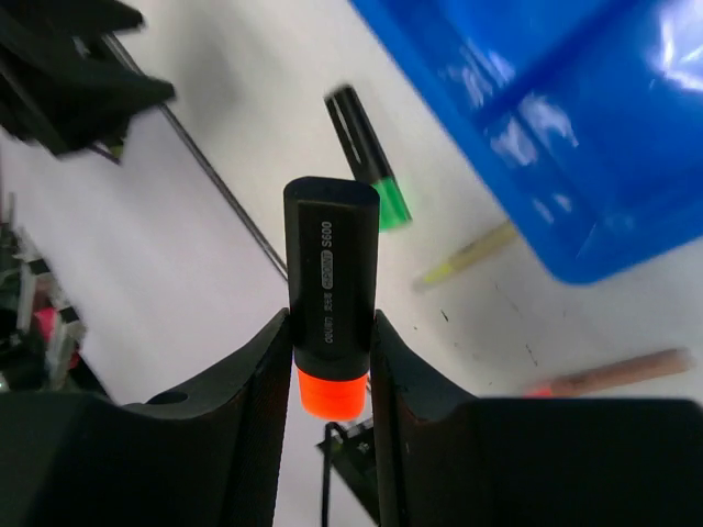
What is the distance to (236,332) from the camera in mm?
490

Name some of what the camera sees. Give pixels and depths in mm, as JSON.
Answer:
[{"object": "orange-ended highlighter", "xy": [326, 276], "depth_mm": 120}]

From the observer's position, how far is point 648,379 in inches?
10.07

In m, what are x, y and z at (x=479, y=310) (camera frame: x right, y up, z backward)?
(0.091, -0.029, -0.306)

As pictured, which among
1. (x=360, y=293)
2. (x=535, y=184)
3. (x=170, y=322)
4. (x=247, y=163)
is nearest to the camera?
(x=360, y=293)

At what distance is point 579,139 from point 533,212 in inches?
3.05

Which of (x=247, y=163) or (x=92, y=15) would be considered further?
(x=247, y=163)

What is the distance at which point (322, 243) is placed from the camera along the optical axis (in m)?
0.113

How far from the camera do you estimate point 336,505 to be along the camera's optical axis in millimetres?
492

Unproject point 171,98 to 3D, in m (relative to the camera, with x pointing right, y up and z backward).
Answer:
(-0.122, 0.117, -0.290)

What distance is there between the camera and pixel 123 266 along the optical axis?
1.986 feet

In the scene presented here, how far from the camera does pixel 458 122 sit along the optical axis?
189 mm

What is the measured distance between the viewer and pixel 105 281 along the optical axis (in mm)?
664

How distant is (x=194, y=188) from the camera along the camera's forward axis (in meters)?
0.446

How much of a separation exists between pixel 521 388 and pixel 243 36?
34.8 centimetres

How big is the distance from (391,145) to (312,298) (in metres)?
0.205

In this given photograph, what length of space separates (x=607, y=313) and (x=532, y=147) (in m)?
0.109

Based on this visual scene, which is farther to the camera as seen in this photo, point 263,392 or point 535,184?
point 535,184
